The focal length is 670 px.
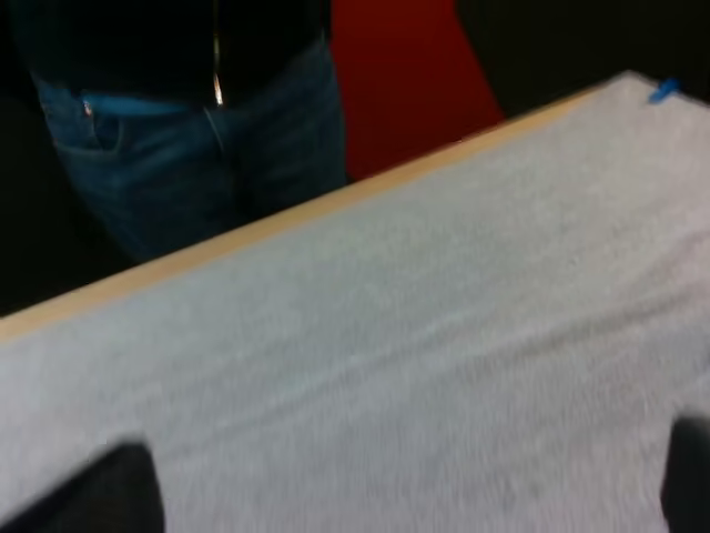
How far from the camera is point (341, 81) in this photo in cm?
105.1

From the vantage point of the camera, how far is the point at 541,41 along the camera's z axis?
116.9 centimetres

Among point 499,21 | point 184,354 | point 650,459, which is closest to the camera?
point 650,459

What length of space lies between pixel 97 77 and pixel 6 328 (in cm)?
21.7

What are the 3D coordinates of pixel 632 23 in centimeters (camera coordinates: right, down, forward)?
(47.3, -45.7, 122.4)

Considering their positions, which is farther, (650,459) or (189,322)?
(189,322)

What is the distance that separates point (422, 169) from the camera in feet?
2.010

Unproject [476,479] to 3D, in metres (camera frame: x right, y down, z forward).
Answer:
(0.065, 0.122, 0.414)

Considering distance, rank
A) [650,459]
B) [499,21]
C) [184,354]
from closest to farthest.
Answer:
[650,459], [184,354], [499,21]

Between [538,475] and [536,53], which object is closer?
[538,475]

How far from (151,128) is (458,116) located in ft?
2.333

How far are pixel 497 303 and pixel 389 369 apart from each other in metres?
0.096

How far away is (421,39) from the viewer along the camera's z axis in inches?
42.28

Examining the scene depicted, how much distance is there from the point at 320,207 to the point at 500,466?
28.4 cm

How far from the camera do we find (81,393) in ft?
1.655

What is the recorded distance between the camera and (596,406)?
436 mm

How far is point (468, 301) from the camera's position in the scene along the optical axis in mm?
507

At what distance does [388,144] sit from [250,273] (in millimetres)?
643

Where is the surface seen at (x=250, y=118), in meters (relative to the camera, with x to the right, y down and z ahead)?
(-0.105, -0.141, 0.595)

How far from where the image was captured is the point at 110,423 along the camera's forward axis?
0.483 m

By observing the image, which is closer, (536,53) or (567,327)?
(567,327)

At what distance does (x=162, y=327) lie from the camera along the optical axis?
534 mm

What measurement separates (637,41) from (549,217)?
865mm
